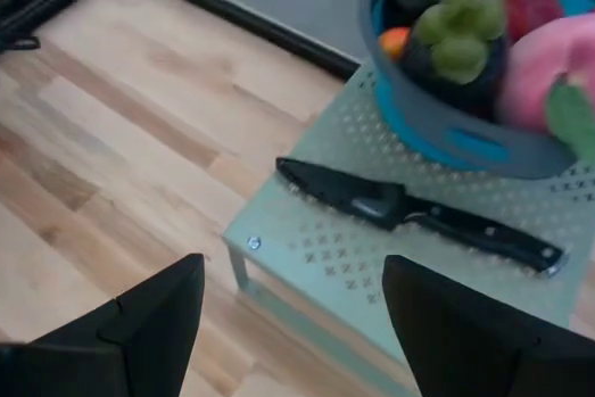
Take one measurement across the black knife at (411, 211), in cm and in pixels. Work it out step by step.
Real size: about 19.2 cm
Endpoints: (282, 176), (562, 254)
Apparent size = sqrt((562 - 282)^2 + (254 - 176)^2) = 291 px
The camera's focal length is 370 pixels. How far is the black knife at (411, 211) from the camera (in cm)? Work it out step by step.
Depth = focal length * real size / apparent size = 370 * 19.2 / 291 = 24.4 cm
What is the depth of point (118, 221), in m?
0.417
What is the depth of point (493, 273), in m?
0.247
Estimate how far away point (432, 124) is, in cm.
20.2
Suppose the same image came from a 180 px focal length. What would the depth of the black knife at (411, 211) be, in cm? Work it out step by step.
Depth = focal length * real size / apparent size = 180 * 19.2 / 291 = 11.9 cm
